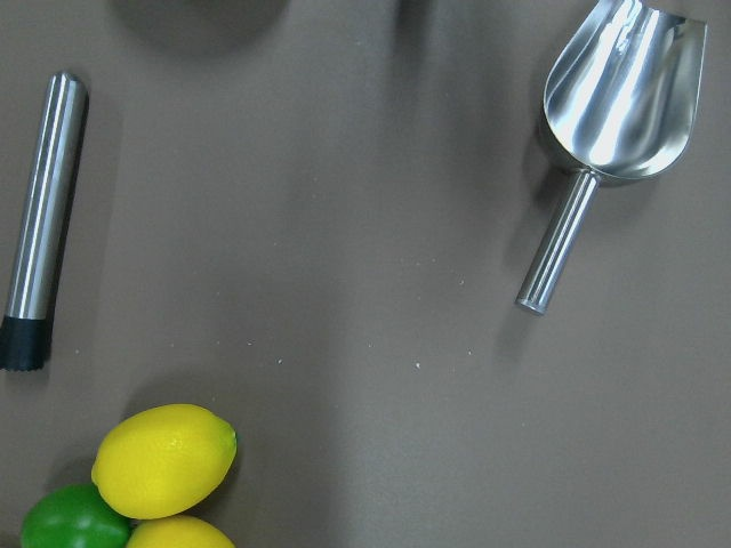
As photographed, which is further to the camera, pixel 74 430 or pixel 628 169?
pixel 74 430

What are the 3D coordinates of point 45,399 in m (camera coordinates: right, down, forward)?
(-0.229, 0.090, 0.376)

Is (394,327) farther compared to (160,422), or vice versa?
(394,327)

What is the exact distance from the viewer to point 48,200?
360mm

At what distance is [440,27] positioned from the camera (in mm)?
376

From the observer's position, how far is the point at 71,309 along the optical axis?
1.236ft

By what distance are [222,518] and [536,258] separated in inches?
10.94

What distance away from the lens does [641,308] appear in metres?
0.368

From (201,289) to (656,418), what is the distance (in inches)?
13.00

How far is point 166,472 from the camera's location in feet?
1.037

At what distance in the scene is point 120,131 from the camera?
379mm

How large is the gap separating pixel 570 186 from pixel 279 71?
0.707 feet

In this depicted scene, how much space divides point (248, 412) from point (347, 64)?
0.257 metres

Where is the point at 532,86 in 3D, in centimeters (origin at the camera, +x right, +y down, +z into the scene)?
(11.7, -13.2, 37.4)

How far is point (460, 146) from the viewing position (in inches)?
14.69

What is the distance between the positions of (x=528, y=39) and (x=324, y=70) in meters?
0.146

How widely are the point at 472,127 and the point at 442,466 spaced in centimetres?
23.9

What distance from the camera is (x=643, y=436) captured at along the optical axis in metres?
0.366

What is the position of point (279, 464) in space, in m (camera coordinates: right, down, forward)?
(-0.061, 0.135, 0.370)

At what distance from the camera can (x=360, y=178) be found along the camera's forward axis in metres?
0.374
